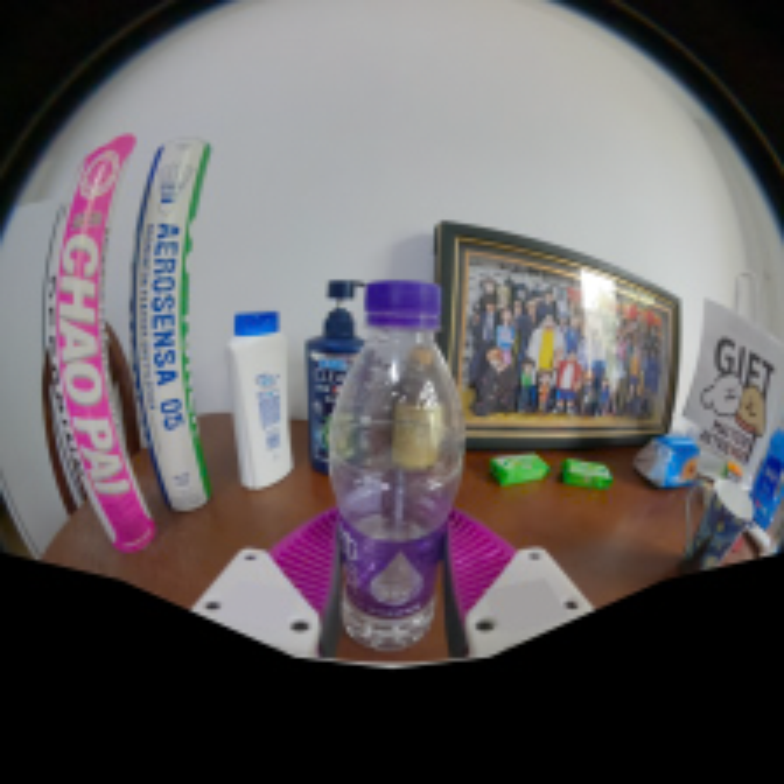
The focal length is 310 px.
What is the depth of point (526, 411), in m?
0.462
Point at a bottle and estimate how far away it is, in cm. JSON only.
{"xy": [397, 428], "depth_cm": 9.8}
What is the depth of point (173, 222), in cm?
18.3
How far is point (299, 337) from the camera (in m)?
0.485
